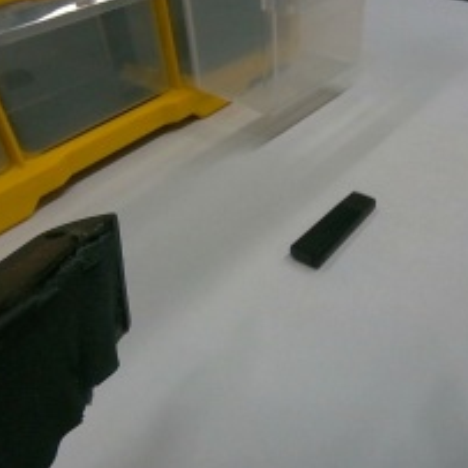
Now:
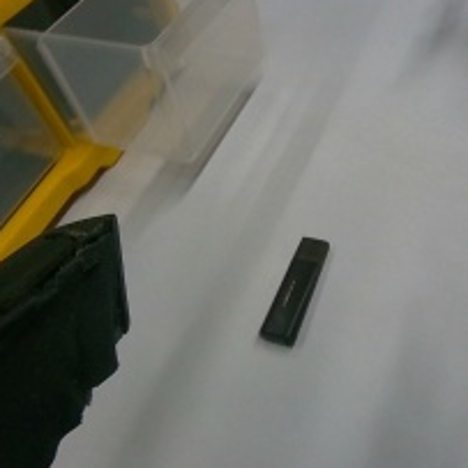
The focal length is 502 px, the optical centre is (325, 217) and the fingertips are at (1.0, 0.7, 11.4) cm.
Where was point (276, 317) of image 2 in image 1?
[309, 239]
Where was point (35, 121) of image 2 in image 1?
[156, 57]
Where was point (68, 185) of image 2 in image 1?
[163, 114]
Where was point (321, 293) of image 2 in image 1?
[357, 237]
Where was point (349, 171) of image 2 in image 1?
[410, 160]
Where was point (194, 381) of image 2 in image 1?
[219, 273]
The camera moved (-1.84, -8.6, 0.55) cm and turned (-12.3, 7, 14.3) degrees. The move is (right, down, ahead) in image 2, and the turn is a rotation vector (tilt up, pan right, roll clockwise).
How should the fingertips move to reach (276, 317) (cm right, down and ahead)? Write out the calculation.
Same point in image 1: (309, 239)
Lens distortion: small
With the camera's turn undone = (309, 239) rotated by (12.3, -7, -14.3) degrees = (239, 142)
Shift in y = 142 - 317 = -175 px
Pixels from centre = 142 - 217 = -75 px
Depth = (focal length * move down - pixels from centre * move ahead) / shift = (502 * (-8.6) - (-75) * 0.55) / (-175) = (-4317.2 - (-41.25)) / (-175) = -4275.95 / (-175) = 24.4 cm
Right of the camera = (x - centre x) * depth / focal length = (276 - 325) * 24.4 / 502 = -2.4 cm
Down from the camera = (y - centre y) * depth / focal length = (317 - 217) * 24.4 / 502 = 4.9 cm
Offset = (right, down, depth) - fingertips = (-2.4, 4.9, 24.4) - (1.0, 0.7, 11.4) = (-3.4, 4.2, 13.0) cm
Between the fingers? no
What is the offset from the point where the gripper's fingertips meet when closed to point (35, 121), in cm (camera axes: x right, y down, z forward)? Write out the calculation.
Same point in image 1: (156, 57)
Lens distortion: small
With the camera's turn undone = (156, 57) rotated by (12.3, -7, -14.3) degrees = (10, -21)
Shift in y = -21 - 121 = -142 px
Pixels from centre = -21 - 217 = -238 px
Depth = (focal length * move down - pixels from centre * move ahead) / shift = (502 * (-8.6) - (-238) * 0.55) / (-142) = (-4317.2 - (-130.9)) / (-142) = -4186.3 / (-142) = 29.5 cm
Right of the camera: about -17.2 cm
Down from the camera: about -5.7 cm
Offset = (right, down, depth) - fingertips = (-17.2, -5.7, 29.5) - (1.0, 0.7, 11.4) = (-18.2, -6.4, 18.1) cm
Between the fingers? no
